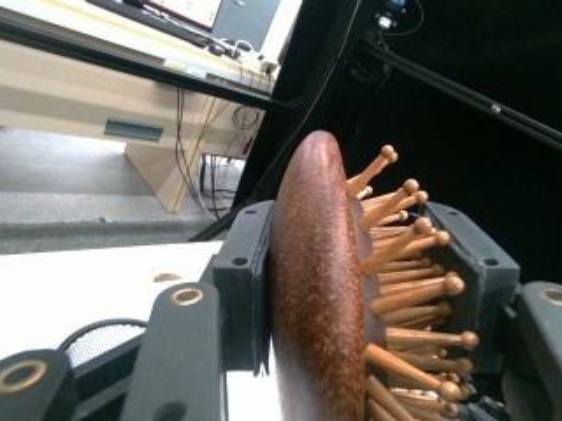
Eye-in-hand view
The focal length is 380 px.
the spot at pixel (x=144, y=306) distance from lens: 45 cm
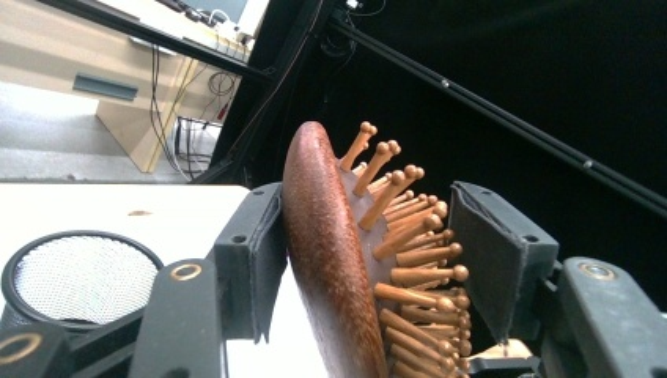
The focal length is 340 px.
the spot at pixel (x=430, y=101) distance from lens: 124 cm
